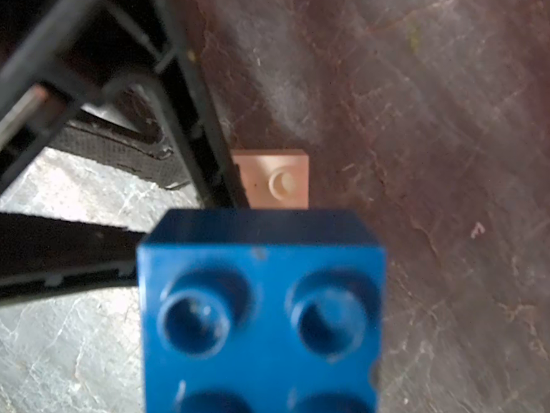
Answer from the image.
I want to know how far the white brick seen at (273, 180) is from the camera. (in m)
0.129 m
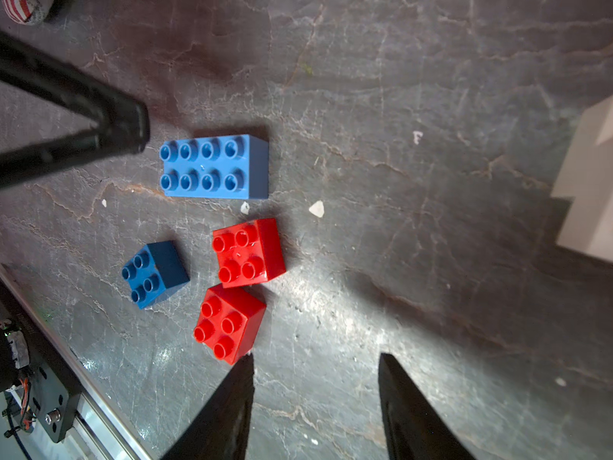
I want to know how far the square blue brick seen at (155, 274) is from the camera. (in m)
0.173 m
